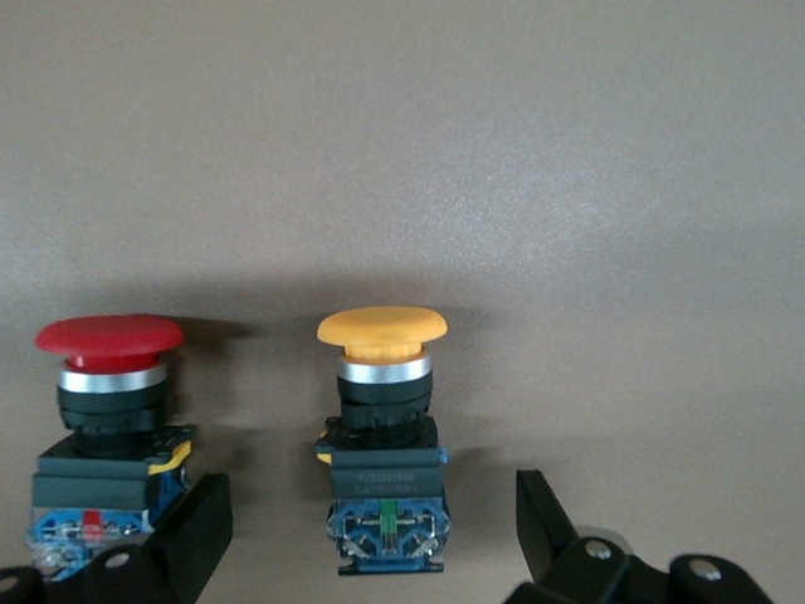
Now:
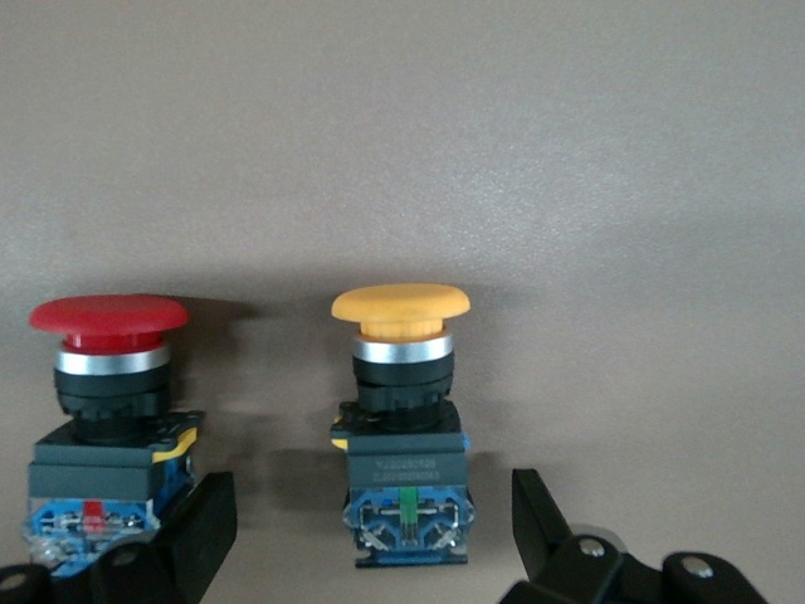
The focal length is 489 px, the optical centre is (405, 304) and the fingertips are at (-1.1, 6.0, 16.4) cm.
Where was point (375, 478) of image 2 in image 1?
[357, 490]
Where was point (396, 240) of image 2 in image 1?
[381, 265]
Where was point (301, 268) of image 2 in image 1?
[290, 291]
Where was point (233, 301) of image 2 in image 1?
[226, 321]
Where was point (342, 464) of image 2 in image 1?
[328, 476]
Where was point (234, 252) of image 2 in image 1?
[227, 274]
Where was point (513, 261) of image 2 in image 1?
[491, 285]
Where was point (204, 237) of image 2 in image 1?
[199, 260]
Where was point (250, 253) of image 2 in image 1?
[243, 276]
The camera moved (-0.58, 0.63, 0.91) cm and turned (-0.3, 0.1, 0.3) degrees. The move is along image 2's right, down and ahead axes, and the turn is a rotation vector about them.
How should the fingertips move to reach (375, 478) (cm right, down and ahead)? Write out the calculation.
Same point in image 1: (357, 490)
Lens distortion: small
Corrected for the turn = (357, 490) rotated by (0.3, -0.1, -0.3) degrees = (357, 487)
Shift in x = 357 - 375 = -18 px
Pixels from centre = 357 - 405 = -48 px
Depth = (focal length × move right - pixels from centre × move ahead) / shift = (489 × (-0.58) - (-48) × 0.91) / (-18) = (-283.62 - (-43.68)) / (-18) = -239.94 / (-18) = 13.3 cm
Right of the camera = (x - centre x) × depth / focal length = (375 - 405) × 13.3 / 489 = -0.8 cm
Down from the camera = (y - centre y) × depth / focal length = (478 - 304) × 13.3 / 489 = 4.7 cm
Offset = (right, down, depth) - fingertips = (-0.8, 4.7, 13.3) - (-1.1, 6.0, 16.4) = (0.3, -1.3, -3.1) cm
Would the fingertips close on that exact spot? maybe
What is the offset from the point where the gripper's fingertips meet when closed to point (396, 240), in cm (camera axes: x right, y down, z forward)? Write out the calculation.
Same point in image 1: (381, 265)
Lens distortion: small
Corrected for the turn = (381, 265) rotated by (0.3, -0.1, -0.3) degrees = (380, 263)
Shift in y = 263 - 240 = 23 px
Pixels from centre = 263 - 304 = -41 px
Depth = (focal length × move down - pixels from centre × move ahead) / shift = (489 × 0.63 - (-41) × 0.91) / 23 = (308.07 - (-37.31)) / 23 = 345.38 / 23 = 15.0 cm
Right of the camera = (x - centre x) × depth / focal length = (396 - 405) × 15.0 / 489 = -0.3 cm
Down from the camera = (y - centre y) × depth / focal length = (240 - 304) × 15.0 / 489 = -2.0 cm
Offset = (right, down, depth) - fingertips = (-0.3, -2.0, 15.0) - (-1.1, 6.0, 16.4) = (0.8, -8.0, -1.4) cm
Would the fingertips close on that exact spot? no
